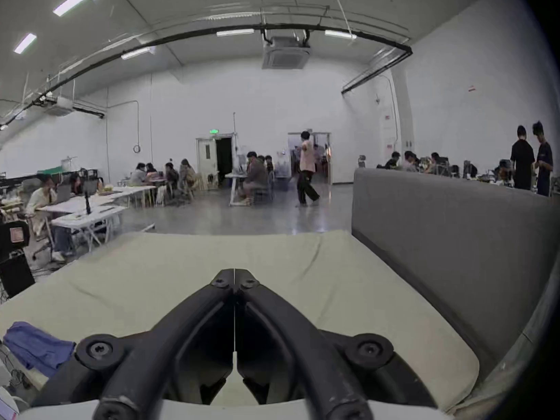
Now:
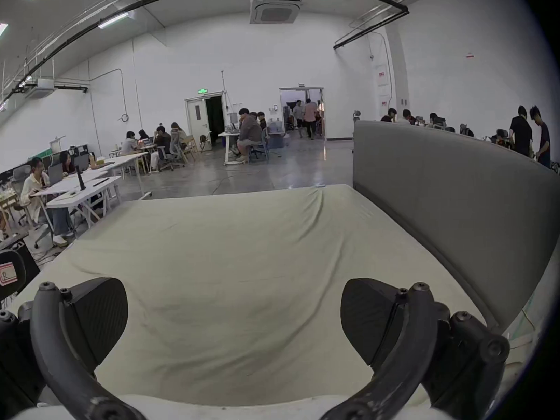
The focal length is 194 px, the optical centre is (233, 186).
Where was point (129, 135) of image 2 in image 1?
[139, 166]
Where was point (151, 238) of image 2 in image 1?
[149, 269]
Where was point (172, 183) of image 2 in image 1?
[176, 219]
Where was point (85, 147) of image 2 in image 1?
[95, 171]
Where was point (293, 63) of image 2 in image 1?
[302, 108]
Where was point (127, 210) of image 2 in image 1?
[130, 239]
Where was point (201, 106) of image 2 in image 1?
[212, 146]
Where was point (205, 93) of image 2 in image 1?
[216, 134]
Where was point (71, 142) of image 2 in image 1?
[81, 164]
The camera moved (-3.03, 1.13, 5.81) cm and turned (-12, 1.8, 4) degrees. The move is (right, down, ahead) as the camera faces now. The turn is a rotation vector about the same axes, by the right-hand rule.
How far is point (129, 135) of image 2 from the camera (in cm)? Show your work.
In image 1: (139, 166)
Lens distortion: too large to triangulate
Estimated depth ≈ 474.7 cm
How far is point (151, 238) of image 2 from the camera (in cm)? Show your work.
In image 1: (149, 269)
Lens distortion: too large to triangulate
Estimated depth ≈ 100.1 cm
